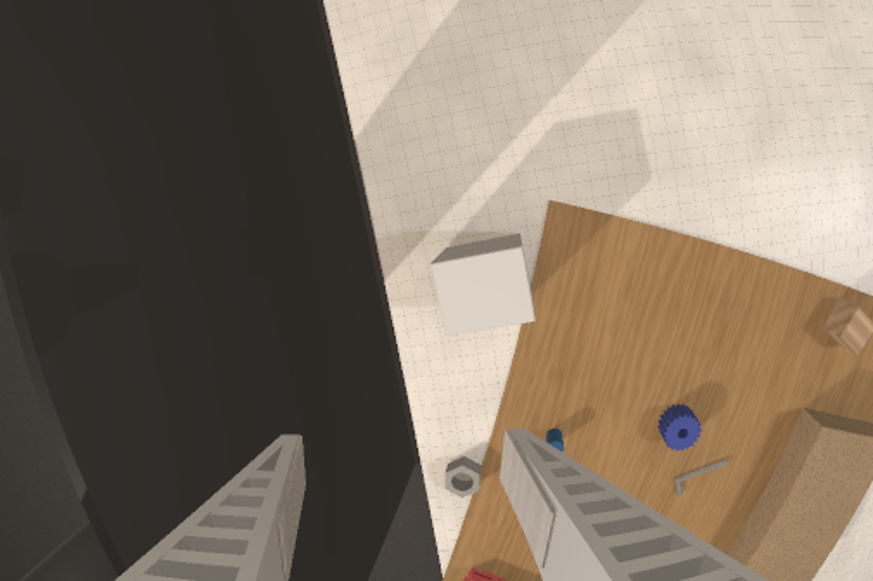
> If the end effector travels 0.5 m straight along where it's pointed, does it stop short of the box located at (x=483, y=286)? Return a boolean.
false
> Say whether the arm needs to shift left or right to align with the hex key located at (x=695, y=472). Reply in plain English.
I'd say right.
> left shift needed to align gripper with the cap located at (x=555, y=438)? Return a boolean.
false
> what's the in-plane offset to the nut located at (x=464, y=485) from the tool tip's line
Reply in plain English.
Adjust 0.086 m right and 0.201 m down.
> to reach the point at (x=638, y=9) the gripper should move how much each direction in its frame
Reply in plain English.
0.211 m right, 0.228 m up and 0.246 m forward in the hand's frame.
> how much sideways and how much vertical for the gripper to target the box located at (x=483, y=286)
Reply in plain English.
Move 0.069 m right and 0.006 m up to align with the box located at (x=483, y=286).
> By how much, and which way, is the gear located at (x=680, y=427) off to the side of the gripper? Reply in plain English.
Best guess: 0.260 m right.
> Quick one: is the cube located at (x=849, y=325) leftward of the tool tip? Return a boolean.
false
